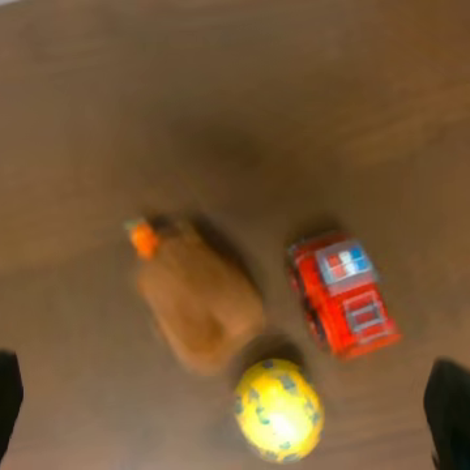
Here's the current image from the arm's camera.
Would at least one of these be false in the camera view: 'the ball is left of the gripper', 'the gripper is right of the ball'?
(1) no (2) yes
(2)

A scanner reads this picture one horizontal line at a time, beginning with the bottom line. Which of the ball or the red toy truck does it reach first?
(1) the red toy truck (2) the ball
(2)

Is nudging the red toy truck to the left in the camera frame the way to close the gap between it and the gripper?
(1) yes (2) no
(1)

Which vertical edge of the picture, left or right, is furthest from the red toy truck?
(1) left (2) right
(1)

